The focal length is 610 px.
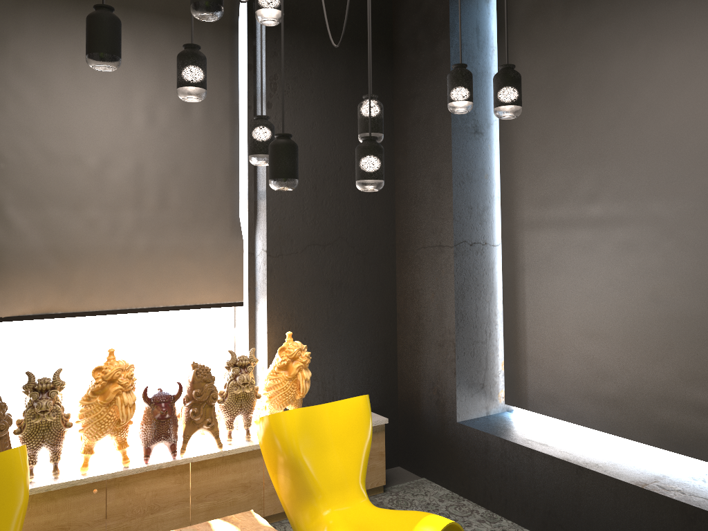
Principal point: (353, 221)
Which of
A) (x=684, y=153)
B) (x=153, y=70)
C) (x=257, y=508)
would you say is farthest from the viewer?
(x=153, y=70)

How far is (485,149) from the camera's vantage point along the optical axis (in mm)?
4455

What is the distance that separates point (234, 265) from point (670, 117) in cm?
291

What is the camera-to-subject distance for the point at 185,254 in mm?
4156

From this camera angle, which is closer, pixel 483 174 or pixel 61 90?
pixel 61 90

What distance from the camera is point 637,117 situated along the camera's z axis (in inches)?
140

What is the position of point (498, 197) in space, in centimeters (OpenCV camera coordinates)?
(107, -18, 451)

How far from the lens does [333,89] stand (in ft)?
15.1

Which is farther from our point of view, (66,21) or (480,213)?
(480,213)

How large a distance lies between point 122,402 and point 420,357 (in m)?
2.17

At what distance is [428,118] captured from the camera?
14.8 feet

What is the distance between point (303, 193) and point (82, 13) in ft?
6.03

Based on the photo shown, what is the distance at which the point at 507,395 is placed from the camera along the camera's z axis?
4.39 metres

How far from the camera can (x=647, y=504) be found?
303 cm

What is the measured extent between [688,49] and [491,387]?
99.3 inches

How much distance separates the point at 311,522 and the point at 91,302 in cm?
192

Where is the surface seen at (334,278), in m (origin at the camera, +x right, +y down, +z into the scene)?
(-0.15, 0.43, 4.52)

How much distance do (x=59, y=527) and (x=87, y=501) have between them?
6.6 inches

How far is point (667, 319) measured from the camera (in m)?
3.39

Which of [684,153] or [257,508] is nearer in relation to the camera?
[684,153]

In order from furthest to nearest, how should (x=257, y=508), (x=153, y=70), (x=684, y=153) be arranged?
(x=153, y=70)
(x=257, y=508)
(x=684, y=153)

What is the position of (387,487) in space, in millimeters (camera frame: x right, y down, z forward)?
(237, 1887, 4328)

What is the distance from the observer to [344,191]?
4.60m
